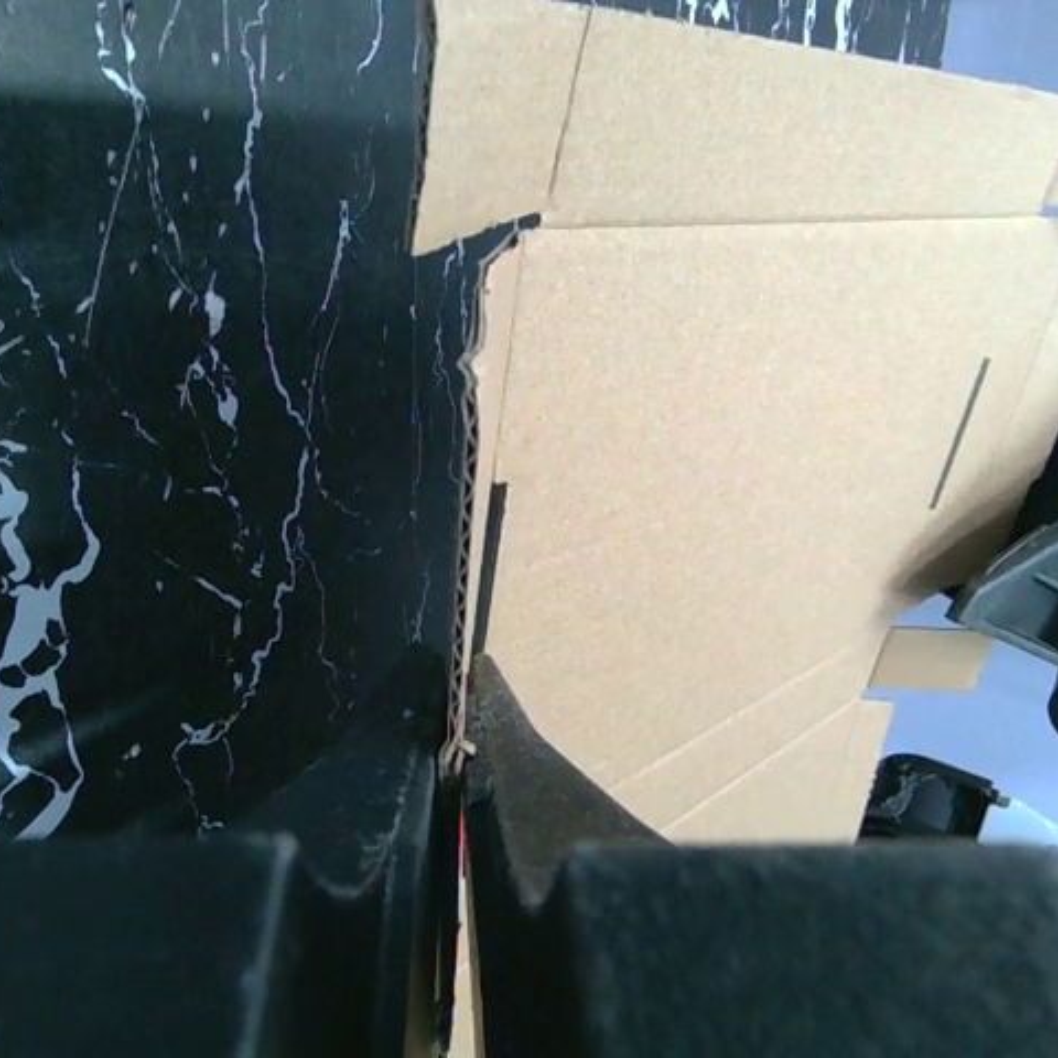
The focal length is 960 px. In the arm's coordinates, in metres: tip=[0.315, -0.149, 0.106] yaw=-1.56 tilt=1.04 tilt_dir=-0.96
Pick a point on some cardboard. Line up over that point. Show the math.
Cardboard: pixel (794, 296)
Spot straight below the gripper: (94, 530)
Gap right in the image ~ 0.100 m
Gap up in the image ~ 0.046 m
Image right, in the arm's axes = (cos(yaw), sin(yaw)) = (cos(-1.56), sin(-1.56)) = (0.011, -1.000)
Image up, in the arm's axes = (-sin(yaw), cos(yaw)) = (1.000, 0.011)
Move = gap right * image right + gap up * image up = 0.100 * (0.011, -1.000) + 0.046 * (1.000, 0.011) = (0.047, -0.099) m
Target = tip + move = (0.315, -0.149) + (0.047, -0.099) = (0.362, -0.248) m
Distance to move = sqrt(0.047**2 + (-0.099)**2) = 0.110 m
Lined up already (within 0.02 m)? 0.110 >= 0.02, so no
